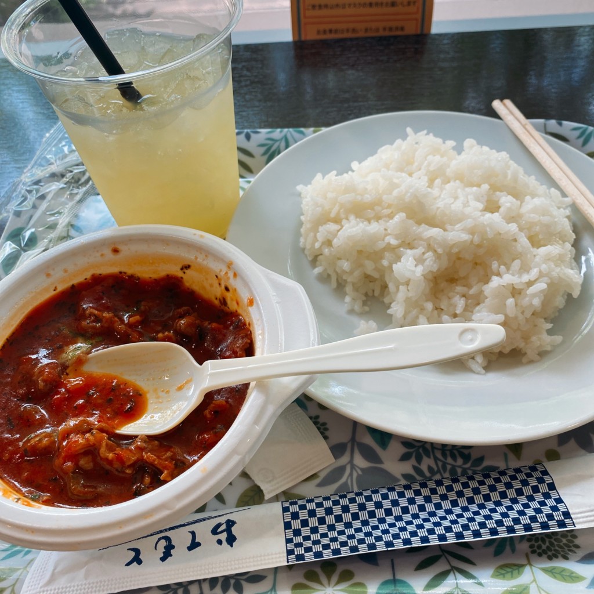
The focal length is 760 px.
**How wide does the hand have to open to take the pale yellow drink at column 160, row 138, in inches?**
2.8

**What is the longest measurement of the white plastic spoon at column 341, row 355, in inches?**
5.7

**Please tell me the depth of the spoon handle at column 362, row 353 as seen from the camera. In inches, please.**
10.3

